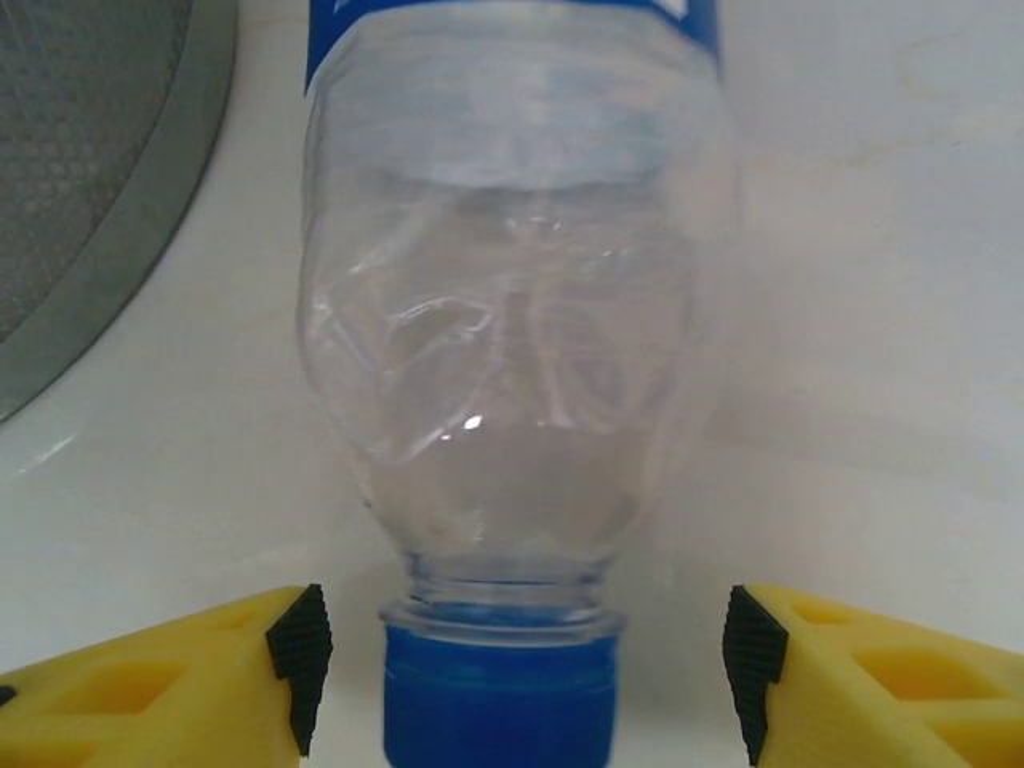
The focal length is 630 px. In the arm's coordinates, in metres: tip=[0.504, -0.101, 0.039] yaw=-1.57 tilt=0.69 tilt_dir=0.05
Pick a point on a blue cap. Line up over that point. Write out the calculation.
Blue cap: at (468, 704)
Spot straight below the gripper: (523, 617)
Offset right in the image ≈ -0.005 m
Offset up in the image ≈ -0.007 m
Image right, in the arm's axes = (cos(yaw), sin(yaw)) = (cos(-1.57), sin(-1.57)) = (0.001, -1.000)
Image up, in the arm's axes = (-sin(yaw), cos(yaw)) = (1.000, 0.001)
Move = offset right · image right + offset up · image up = -0.005 · (0.001, -1.000) + (-0.007) · (1.000, 0.001) = (-0.007, 0.005) m
Goal = tip + move = (0.504, -0.101) + (-0.007, 0.005) = (0.497, -0.096) m
Length of the move = √((-0.007)² + 0.005²) = 0.009 m
Lined up to begin with (within 0.02 m)? 0.009 < 0.02, so yes
